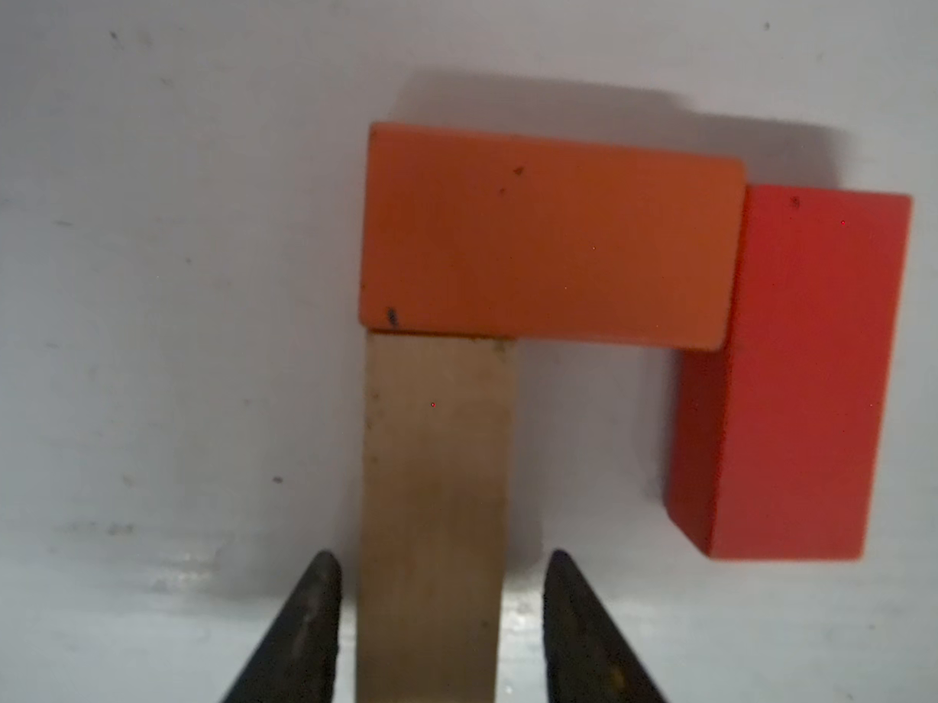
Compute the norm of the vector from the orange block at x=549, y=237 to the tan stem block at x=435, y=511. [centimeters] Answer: 4.5 cm
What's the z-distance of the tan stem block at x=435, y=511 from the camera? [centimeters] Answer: 8.4 cm
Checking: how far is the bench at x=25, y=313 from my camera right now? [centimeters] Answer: 8.9 cm
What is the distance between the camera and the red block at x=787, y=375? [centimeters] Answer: 8.5 cm
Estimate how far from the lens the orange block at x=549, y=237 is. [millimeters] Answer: 80 mm
